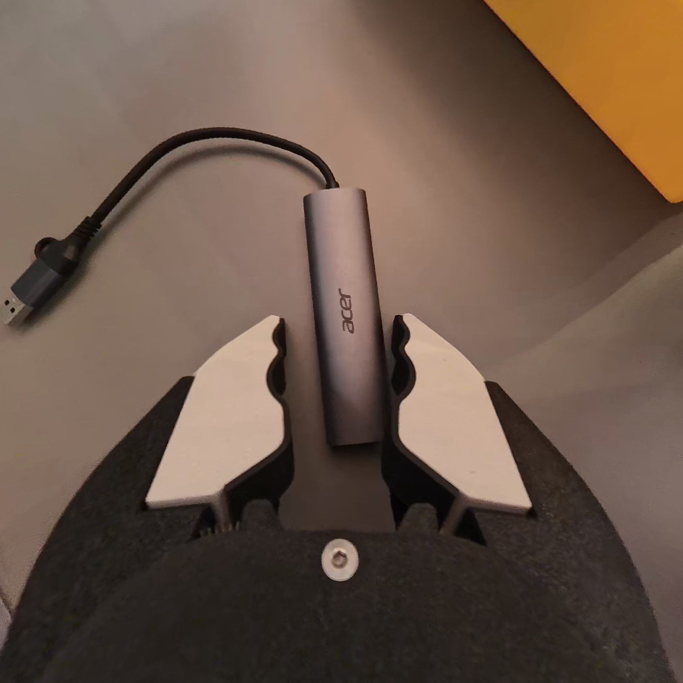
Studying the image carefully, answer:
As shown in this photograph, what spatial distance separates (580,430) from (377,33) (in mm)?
220

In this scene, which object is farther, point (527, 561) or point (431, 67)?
point (431, 67)

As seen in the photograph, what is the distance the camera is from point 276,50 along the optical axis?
0.16 m

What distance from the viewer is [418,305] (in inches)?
5.80

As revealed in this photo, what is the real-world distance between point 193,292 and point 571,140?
200 mm

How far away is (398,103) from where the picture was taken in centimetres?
15.8

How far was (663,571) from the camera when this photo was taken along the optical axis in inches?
5.20

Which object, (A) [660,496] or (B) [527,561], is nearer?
(B) [527,561]

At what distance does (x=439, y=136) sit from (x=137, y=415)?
0.20 m

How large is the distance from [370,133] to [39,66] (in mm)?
176

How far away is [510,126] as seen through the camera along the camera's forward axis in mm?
156

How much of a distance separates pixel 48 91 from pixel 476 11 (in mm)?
226

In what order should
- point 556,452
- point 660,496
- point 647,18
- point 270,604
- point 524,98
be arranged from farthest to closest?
point 524,98 → point 660,496 → point 647,18 → point 556,452 → point 270,604

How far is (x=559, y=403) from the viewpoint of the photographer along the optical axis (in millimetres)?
141

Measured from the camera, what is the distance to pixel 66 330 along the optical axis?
0.485 feet

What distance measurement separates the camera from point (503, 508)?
0.201 ft

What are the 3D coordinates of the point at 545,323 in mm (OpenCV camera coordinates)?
(95, -9, 145)

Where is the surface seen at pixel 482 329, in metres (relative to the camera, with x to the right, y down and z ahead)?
(0.066, -0.005, 0.145)

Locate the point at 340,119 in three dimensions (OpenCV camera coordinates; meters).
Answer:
(0.000, -0.112, 0.158)

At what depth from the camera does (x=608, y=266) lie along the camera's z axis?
14.7 cm

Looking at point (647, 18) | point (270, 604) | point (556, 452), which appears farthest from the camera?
point (647, 18)

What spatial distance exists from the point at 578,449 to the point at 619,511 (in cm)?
3.0

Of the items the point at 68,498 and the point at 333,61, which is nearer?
the point at 68,498
